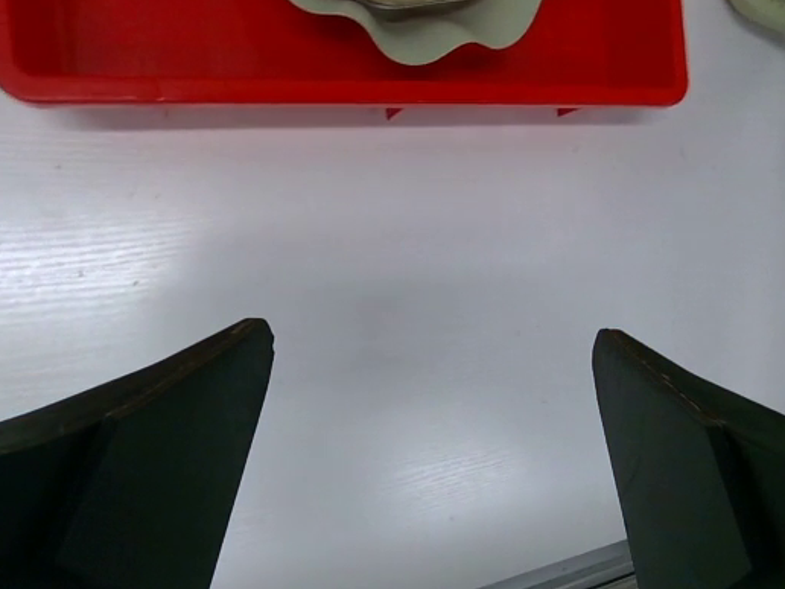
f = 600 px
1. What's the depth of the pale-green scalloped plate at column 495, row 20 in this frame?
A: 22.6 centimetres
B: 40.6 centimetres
B
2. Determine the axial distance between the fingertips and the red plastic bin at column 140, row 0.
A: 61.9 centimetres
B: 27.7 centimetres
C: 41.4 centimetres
B
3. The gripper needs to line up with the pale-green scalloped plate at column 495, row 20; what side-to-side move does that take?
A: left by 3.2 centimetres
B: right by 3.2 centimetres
B
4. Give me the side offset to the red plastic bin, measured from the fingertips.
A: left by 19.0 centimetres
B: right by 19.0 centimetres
A
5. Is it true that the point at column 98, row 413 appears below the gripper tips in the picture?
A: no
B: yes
B
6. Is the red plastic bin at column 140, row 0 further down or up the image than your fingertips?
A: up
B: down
A
